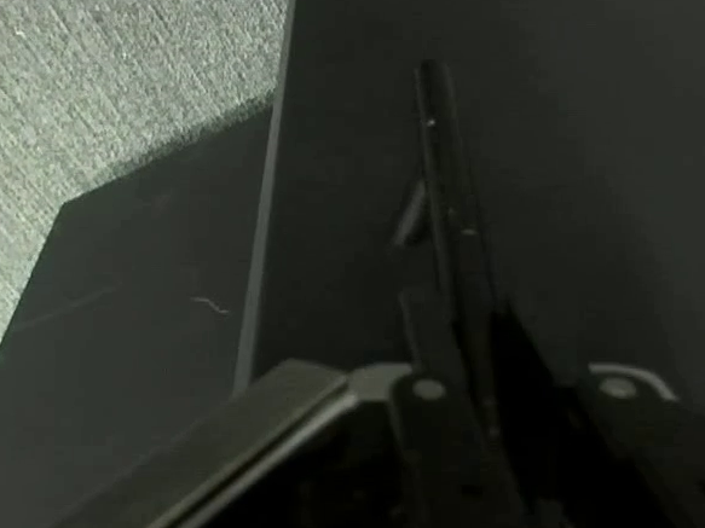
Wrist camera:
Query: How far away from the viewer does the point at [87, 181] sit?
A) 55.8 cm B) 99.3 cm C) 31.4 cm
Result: B) 99.3 cm
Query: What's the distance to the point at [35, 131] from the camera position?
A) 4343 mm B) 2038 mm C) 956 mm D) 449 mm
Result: C) 956 mm
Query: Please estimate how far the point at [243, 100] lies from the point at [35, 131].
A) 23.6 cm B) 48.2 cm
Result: A) 23.6 cm
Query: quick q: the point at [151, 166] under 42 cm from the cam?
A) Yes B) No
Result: B) No
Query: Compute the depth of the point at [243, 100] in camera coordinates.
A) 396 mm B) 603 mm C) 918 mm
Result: C) 918 mm
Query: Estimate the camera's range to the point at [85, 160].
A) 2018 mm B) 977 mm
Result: B) 977 mm
